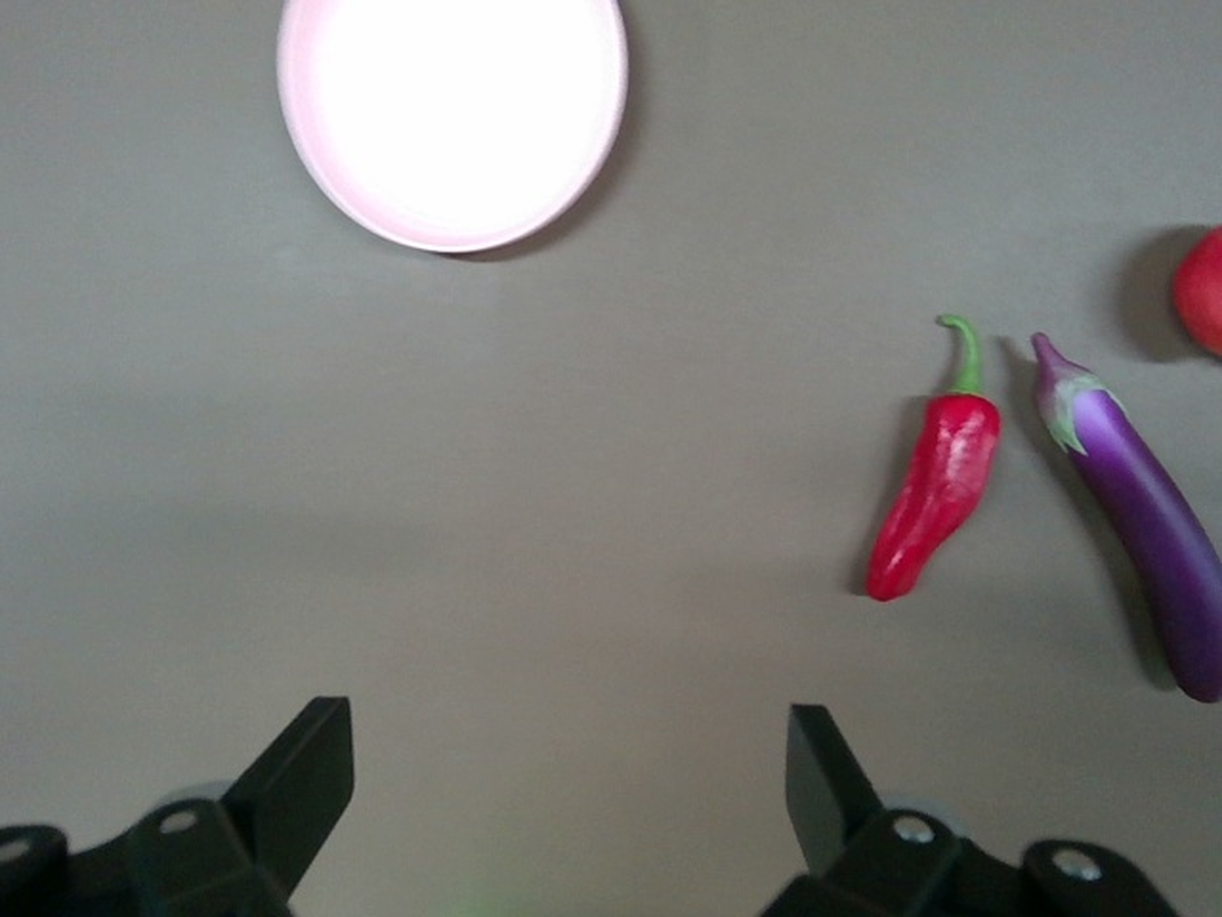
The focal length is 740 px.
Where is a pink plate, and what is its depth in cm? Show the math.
Pixel: (453, 115)
Edge pixels: (287, 127), (619, 127)
Apparent span = 619 - 287 = 332 px
Physical span ≈ 19.3 cm
Depth = focal length · physical span / apparent span = 740 · 19.3 / 332 = 43.0 cm
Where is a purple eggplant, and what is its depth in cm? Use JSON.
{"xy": [1146, 505], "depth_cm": 41.8}
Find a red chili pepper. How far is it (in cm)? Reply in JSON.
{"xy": [936, 488], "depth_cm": 42.7}
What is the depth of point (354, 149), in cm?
44.0
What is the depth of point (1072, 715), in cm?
48.1
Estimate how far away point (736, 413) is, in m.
0.46
